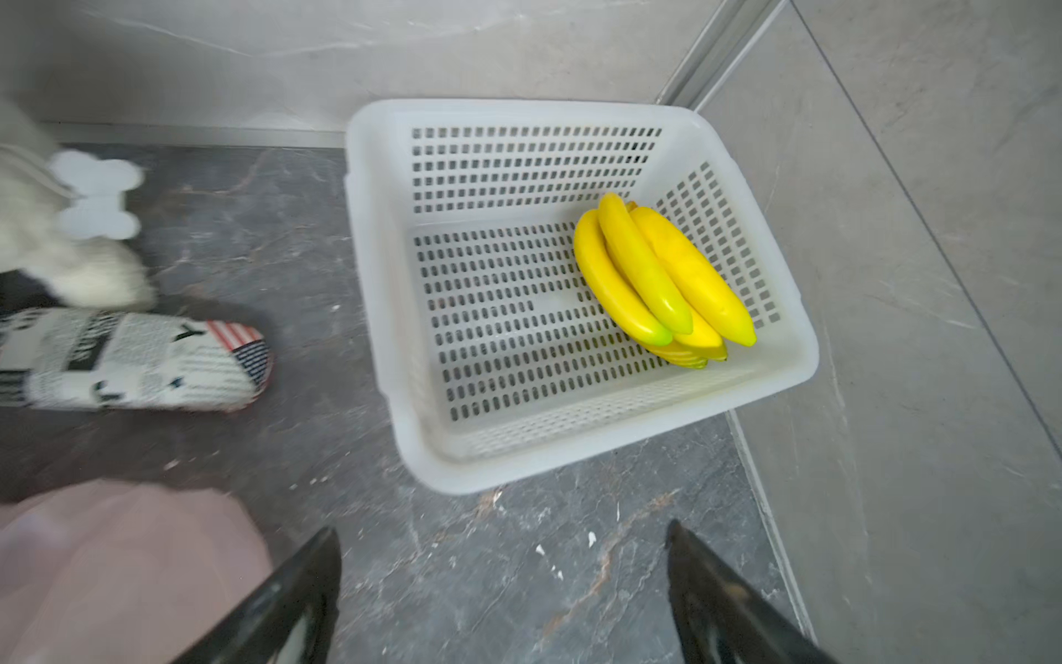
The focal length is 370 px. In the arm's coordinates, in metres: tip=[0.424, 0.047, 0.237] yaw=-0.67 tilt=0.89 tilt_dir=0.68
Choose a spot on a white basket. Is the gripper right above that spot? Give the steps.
White basket: at (390, 345)
Going straight down, the gripper lands at: (440, 513)
Offset right in the image: about -0.045 m
Offset up in the image: about 0.087 m
Image right, in the arm's axes = (cos(yaw), sin(yaw)) = (cos(-0.67), sin(-0.67)) = (0.784, -0.621)
Image up, in the arm's axes = (-sin(yaw), cos(yaw)) = (0.621, 0.784)
Move = offset right * image right + offset up * image up = -0.045 * (0.784, -0.621) + 0.087 * (0.621, 0.784) = (0.019, 0.096) m
Target = tip + move = (0.424, 0.047) + (0.019, 0.096) = (0.443, 0.143) m
Length of the move = sqrt(0.019^2 + 0.096^2) = 0.098 m
Lined up (within 0.02 m)? 0.098 >= 0.02, so no
